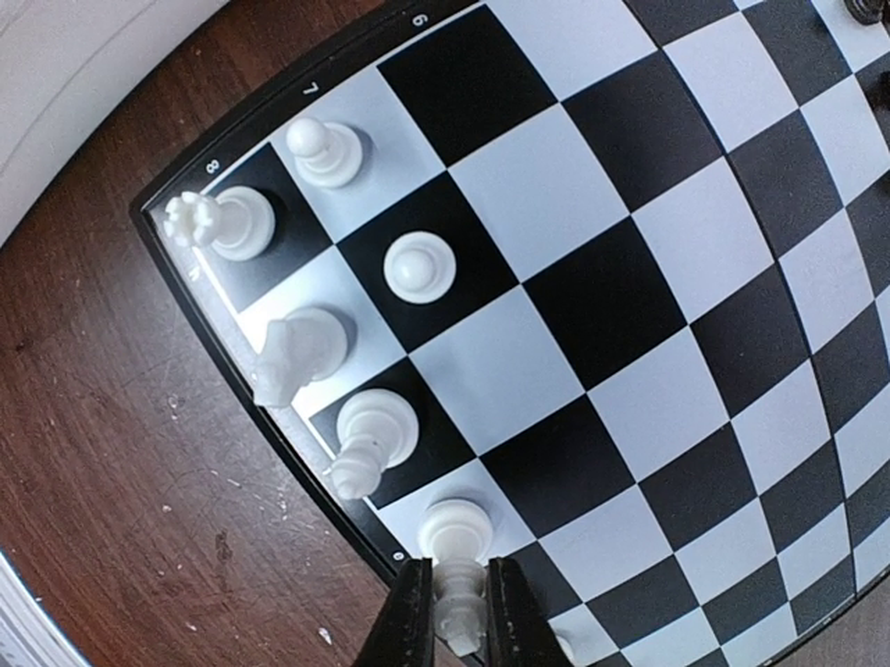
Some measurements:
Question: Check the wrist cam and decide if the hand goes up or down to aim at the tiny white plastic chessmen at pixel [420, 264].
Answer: up

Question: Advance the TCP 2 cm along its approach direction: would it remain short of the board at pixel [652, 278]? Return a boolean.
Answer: true

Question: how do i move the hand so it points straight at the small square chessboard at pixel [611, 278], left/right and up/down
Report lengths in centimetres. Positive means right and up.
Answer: [3.6, 5.5]

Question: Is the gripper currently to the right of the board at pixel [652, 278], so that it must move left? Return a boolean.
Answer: false

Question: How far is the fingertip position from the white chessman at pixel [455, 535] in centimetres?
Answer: 1.5

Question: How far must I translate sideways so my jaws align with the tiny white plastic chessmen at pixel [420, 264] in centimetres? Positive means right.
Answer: -0.9

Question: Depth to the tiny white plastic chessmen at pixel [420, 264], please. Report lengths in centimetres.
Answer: 10.2

